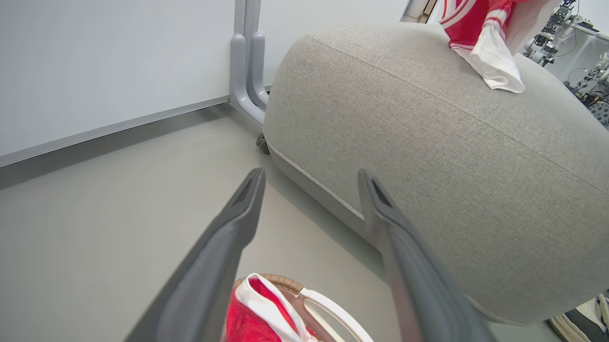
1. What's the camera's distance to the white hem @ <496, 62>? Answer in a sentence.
From the look of it, the white hem @ <496, 62> is 29.6 cm from the camera.
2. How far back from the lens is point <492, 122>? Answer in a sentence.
Measured from the camera, point <492, 122> is 26.3 cm away.
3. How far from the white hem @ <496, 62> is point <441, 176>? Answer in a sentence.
Point <441, 176> and the white hem @ <496, 62> sit about 17.1 cm from each other.
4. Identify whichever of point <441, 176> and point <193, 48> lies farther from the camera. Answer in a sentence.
Of the pair point <441, 176> and point <193, 48>, the one farther out is point <193, 48>.
